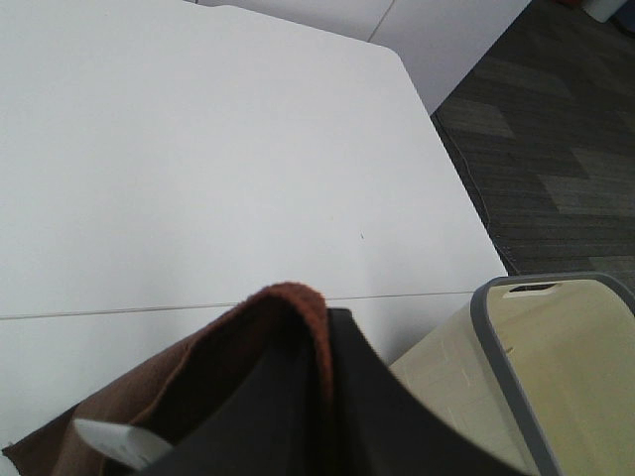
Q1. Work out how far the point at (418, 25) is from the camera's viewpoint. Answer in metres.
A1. roughly 1.169 metres

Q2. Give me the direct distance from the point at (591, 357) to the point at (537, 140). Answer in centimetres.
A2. roughly 259.0 centimetres

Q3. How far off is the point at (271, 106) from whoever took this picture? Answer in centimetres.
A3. roughly 79.6 centimetres

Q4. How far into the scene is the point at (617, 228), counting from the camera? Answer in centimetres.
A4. roughly 273.0 centimetres

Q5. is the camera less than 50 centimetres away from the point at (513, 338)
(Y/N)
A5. N

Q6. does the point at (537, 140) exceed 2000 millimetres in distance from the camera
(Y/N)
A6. Y

